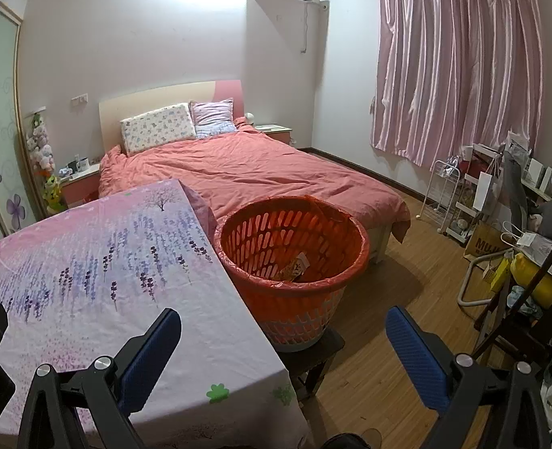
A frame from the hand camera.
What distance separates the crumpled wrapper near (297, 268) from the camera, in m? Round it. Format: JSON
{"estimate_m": 0.58}
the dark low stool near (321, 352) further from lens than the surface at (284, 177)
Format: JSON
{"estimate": false}
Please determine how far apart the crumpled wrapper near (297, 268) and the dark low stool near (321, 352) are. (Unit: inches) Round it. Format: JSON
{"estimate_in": 8}
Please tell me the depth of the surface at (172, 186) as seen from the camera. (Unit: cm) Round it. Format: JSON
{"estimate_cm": 59}
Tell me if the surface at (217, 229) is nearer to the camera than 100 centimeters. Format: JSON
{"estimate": true}
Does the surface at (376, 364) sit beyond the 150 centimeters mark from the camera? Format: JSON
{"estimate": false}
